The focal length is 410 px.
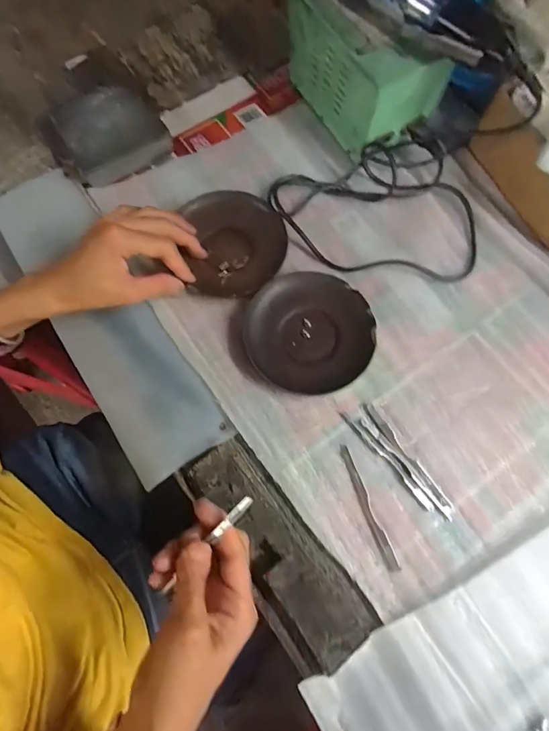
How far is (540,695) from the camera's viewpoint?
0.295 meters

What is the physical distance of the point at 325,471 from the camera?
0.348 m

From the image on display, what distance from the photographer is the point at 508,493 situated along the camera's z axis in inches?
13.54

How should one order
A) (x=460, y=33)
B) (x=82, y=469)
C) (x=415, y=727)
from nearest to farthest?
(x=415, y=727), (x=460, y=33), (x=82, y=469)

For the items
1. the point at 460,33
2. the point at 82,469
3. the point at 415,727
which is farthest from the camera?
the point at 82,469

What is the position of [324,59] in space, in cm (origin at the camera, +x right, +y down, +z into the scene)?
(5.0, -30.4, 40.5)

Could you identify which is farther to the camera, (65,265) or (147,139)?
(147,139)

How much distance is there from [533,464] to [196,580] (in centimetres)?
28.8

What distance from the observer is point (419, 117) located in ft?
1.372

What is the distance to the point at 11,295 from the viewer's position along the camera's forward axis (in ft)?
1.078

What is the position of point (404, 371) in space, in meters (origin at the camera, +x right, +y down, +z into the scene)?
(0.119, 0.005, 0.374)

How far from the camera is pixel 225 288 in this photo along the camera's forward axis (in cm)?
39.0

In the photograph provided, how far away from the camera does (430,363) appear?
376 mm

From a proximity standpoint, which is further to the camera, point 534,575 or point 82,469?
point 82,469

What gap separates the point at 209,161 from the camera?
1.489 ft

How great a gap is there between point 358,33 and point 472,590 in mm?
481

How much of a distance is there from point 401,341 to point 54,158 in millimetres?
414

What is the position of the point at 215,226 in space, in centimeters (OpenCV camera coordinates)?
(-5.9, -14.0, 41.1)

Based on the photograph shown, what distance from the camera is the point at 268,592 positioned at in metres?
0.312

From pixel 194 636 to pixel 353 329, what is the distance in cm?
26.0

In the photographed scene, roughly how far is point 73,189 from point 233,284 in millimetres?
213

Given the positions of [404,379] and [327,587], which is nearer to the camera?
[327,587]

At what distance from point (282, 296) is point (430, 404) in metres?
0.165
